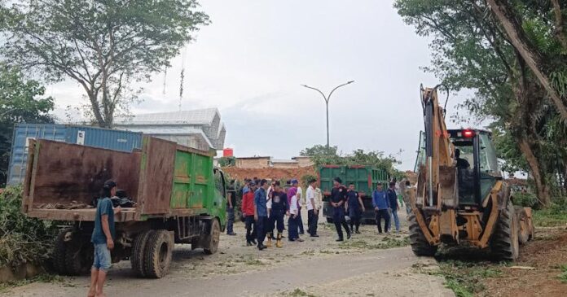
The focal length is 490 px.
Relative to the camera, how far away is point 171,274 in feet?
27.9

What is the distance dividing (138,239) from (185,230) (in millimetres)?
1747

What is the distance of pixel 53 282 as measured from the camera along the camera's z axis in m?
7.53

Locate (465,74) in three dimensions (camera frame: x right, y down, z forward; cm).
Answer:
(888, -361, 2381)

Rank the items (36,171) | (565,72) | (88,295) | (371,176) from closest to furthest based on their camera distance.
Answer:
1. (88,295)
2. (36,171)
3. (565,72)
4. (371,176)

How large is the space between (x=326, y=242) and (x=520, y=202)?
467 inches

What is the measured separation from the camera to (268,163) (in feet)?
153

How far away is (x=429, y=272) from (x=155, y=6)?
20.3 metres

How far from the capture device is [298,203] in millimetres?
14344

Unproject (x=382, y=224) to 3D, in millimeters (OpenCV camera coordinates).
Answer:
(3812, 2918, 18812)

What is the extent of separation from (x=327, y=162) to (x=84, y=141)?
9730 millimetres

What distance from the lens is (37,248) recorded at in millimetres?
7891

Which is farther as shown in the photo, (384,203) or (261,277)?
(384,203)

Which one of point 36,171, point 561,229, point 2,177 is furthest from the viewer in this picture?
point 2,177

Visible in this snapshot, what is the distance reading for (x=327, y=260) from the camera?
32.3 feet

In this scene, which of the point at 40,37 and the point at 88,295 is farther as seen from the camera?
the point at 40,37

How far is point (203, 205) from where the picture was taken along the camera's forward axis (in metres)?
10.1

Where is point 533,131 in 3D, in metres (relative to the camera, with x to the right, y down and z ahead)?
(9.90, -0.68, 19.38)

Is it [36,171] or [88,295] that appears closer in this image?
[88,295]

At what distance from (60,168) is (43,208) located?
3.08 ft

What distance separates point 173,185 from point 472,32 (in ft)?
62.7

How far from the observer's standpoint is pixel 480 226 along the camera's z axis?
28.8ft

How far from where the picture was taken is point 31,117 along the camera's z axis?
83.7ft
